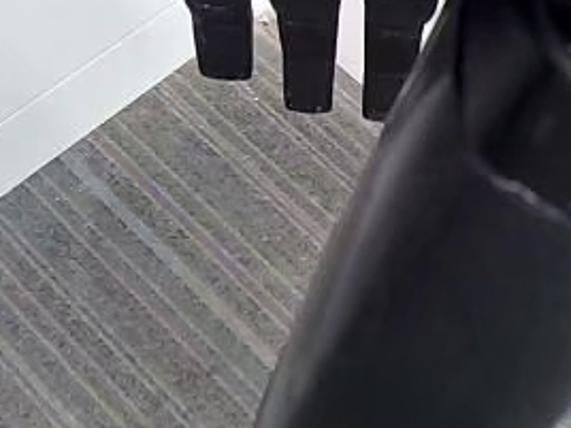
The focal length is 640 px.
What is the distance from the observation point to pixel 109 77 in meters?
0.713

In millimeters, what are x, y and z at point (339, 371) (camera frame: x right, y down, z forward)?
(6, 16, 70)

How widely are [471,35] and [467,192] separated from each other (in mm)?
14

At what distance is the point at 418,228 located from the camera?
0.057 m

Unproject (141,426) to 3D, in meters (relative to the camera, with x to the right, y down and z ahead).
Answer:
(-0.125, 0.192, 0.667)

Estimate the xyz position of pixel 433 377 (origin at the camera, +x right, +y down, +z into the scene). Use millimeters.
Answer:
(15, 17, 68)

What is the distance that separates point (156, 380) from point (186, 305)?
71 millimetres

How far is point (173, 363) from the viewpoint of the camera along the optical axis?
2.234 ft

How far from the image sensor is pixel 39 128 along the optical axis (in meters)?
0.701

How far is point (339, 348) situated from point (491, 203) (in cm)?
2.4

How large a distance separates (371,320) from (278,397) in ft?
0.084

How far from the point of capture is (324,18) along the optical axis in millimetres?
115

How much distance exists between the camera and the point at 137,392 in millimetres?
678

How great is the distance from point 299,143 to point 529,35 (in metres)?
0.695

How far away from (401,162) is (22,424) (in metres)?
0.695

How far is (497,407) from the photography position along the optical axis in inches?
2.74

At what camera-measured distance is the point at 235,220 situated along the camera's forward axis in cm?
71.9

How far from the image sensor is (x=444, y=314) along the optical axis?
0.061 meters
